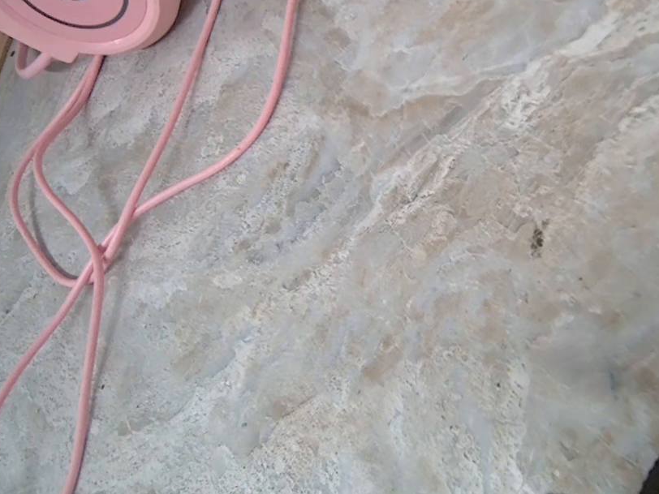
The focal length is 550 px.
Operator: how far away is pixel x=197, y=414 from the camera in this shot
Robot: 24.4 centimetres
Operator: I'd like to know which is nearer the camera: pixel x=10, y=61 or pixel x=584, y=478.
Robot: pixel x=584, y=478
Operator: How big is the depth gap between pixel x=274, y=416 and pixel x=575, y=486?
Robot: 7.6 centimetres
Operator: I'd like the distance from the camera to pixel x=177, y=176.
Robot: 29.8 centimetres
